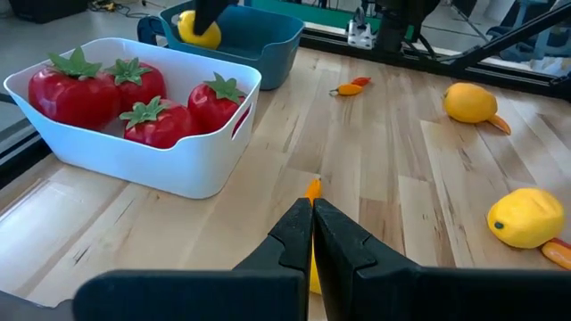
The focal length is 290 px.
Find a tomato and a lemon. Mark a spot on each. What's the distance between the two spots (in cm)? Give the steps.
Tomato: at (161, 123), depth ~ 24.7 cm
Lemon: at (526, 219), depth ~ 25.2 cm
Gap across the image ~ 33.0 cm
Depth gap = 25.2 - 24.7 = 0.5 cm
Total distance = sqrt(gap across the image**2 + depth gap**2) = sqrt(33.0**2 + 0.5**2) = 33.0 cm
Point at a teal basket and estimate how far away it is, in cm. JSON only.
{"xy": [260, 32], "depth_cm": 50.8}
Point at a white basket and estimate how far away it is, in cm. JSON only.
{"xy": [187, 169], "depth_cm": 24.2}
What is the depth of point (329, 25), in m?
1.385
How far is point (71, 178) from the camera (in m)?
0.273
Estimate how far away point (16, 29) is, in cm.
256.3
